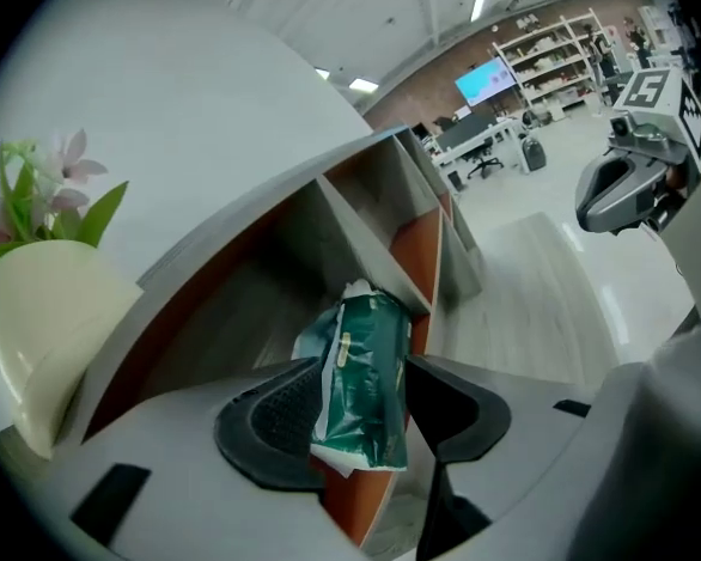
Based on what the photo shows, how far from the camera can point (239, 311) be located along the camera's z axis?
189 millimetres

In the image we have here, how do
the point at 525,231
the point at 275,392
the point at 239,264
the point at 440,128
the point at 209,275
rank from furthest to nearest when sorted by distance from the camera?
1. the point at 440,128
2. the point at 525,231
3. the point at 239,264
4. the point at 209,275
5. the point at 275,392

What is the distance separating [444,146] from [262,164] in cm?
247.9

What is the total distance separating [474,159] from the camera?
243.4cm

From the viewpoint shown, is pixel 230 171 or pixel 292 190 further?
pixel 230 171

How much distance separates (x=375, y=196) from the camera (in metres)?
0.441

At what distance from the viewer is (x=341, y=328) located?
0.153m

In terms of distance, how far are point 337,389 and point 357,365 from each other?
0.022m

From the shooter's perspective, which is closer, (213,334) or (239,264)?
(213,334)

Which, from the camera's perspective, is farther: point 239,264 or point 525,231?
point 525,231

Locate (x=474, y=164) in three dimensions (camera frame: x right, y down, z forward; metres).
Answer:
(2.234, -2.088, 2.484)

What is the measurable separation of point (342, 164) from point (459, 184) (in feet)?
10.785

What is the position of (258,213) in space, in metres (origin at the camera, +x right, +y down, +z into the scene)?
(-0.055, -0.039, 0.097)

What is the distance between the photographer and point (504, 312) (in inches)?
16.91

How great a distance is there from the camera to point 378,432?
0.118m

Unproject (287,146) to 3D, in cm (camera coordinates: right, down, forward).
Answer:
(-12.1, -25.0, 28.0)

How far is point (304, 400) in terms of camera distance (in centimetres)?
7.4

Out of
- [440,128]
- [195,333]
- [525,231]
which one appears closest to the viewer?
[195,333]

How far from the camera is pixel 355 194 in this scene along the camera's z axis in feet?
1.277

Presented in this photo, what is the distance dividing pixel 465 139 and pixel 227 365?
2.764 m

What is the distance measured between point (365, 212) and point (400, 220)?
122mm

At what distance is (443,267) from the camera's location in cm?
52.2

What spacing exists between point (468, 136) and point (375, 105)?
9.709 feet
